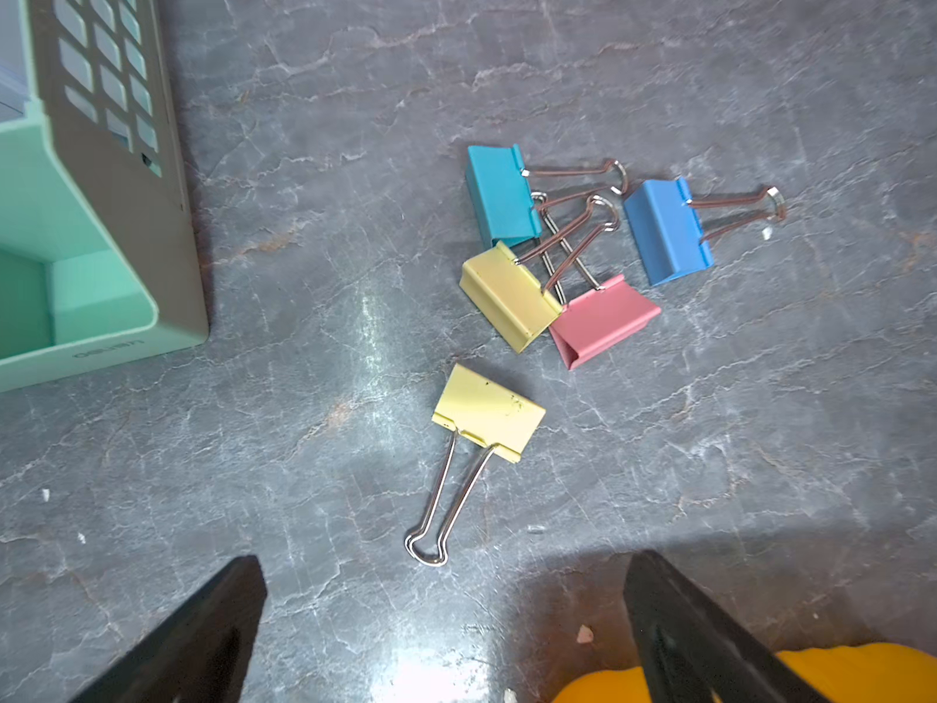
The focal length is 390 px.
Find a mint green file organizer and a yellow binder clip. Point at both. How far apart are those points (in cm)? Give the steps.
Mint green file organizer: at (45, 267), depth ≈ 21.8 cm
Yellow binder clip: at (490, 416), depth ≈ 20.4 cm
Difference in the image plane ≈ 25.6 cm
Depth difference = 21.8 - 20.4 = 1.4 cm
Distance = √(difference in the image plane² + depth difference²) = √(25.6² + 1.4²) = 25.6 cm
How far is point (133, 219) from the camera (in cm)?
17.6
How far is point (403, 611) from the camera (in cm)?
20.5
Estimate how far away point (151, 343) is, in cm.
19.7
